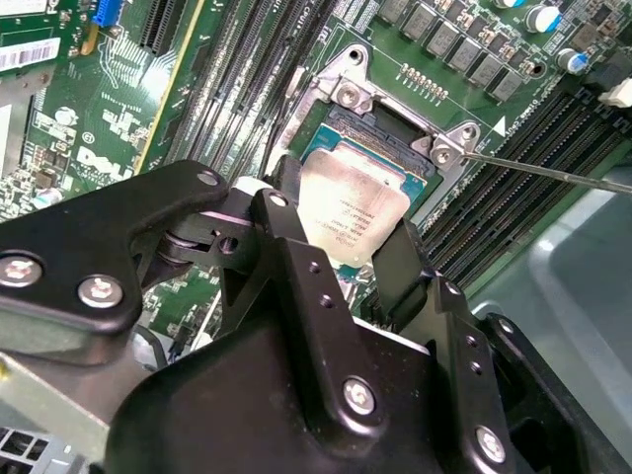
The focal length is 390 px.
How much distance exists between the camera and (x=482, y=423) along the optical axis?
0.073 m

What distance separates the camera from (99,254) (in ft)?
0.230

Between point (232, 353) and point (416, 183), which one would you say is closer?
point (232, 353)

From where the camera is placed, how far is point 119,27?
0.147 meters

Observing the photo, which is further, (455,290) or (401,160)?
(401,160)

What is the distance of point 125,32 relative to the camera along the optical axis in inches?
5.84

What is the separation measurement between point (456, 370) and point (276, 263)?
4.5cm

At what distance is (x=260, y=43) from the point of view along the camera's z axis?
0.147 metres

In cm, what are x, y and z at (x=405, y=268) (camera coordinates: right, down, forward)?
(3.3, 1.2, 14.1)

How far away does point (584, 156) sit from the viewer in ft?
0.537

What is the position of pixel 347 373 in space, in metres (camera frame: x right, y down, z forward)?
(0.006, 0.024, 0.067)

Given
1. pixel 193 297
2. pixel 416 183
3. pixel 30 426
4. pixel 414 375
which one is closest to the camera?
pixel 30 426

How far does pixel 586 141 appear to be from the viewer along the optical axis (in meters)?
0.159

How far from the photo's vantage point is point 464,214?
0.182 meters

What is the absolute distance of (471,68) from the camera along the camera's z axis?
147 millimetres

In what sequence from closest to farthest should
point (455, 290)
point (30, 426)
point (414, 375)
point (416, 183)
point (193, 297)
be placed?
1. point (30, 426)
2. point (414, 375)
3. point (455, 290)
4. point (416, 183)
5. point (193, 297)

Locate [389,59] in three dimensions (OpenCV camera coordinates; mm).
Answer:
(29, -67, 149)

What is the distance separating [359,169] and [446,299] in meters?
0.055

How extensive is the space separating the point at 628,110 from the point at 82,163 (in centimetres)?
22.5

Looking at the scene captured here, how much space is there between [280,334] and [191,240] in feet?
0.136

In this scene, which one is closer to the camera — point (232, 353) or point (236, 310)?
point (232, 353)

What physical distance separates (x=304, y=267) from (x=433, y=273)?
2.44 inches

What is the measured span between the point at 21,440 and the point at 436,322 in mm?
245
